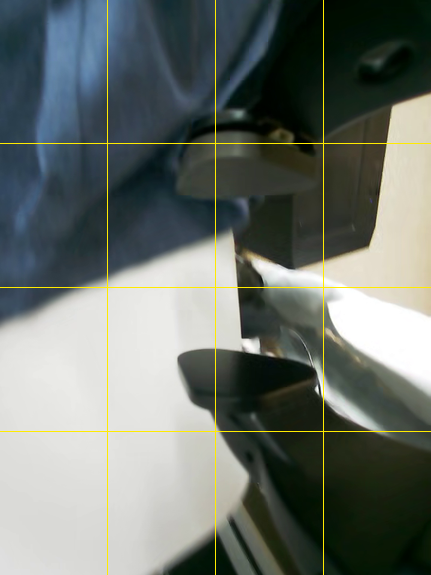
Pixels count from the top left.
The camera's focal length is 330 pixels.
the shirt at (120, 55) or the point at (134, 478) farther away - The point at (134, 478)
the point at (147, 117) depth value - 5.3 inches
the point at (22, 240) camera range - 5.3 inches
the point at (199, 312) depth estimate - 7.8 inches
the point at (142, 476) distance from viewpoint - 9.3 inches
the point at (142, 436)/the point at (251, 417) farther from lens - The point at (142, 436)
